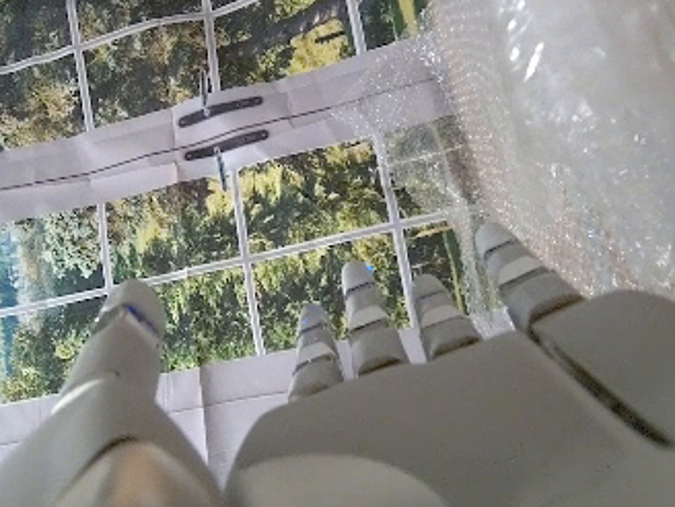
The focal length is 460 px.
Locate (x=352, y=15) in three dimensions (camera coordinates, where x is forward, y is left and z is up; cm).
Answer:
(60.3, -1.7, 28.7)

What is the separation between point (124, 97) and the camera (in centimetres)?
62.3

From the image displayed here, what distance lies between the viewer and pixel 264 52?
2.028 feet

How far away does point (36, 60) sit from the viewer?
2.074 ft

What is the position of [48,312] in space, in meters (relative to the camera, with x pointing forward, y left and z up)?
(0.599, 0.404, -0.075)

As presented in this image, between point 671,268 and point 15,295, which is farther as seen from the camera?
point 15,295

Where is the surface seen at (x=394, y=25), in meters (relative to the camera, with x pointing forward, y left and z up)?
(0.595, -0.069, 0.269)

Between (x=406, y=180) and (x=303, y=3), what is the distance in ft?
0.873

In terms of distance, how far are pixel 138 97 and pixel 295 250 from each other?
0.994 feet

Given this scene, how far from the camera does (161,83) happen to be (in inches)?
24.41

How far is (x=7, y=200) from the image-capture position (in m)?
0.607

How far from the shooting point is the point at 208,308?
59.6cm

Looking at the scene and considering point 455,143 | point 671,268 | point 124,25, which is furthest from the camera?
point 124,25

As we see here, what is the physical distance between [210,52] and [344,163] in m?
0.240

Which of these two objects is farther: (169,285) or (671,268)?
(169,285)

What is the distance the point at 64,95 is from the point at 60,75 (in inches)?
1.17

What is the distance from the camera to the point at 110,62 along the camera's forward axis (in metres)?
0.627

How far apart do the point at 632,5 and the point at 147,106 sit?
59.6 centimetres

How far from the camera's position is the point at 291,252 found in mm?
592

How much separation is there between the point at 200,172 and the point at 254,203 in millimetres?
87

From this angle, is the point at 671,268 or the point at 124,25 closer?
the point at 671,268

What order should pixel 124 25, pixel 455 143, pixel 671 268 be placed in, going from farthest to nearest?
pixel 124 25 → pixel 455 143 → pixel 671 268

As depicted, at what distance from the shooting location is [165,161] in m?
0.616
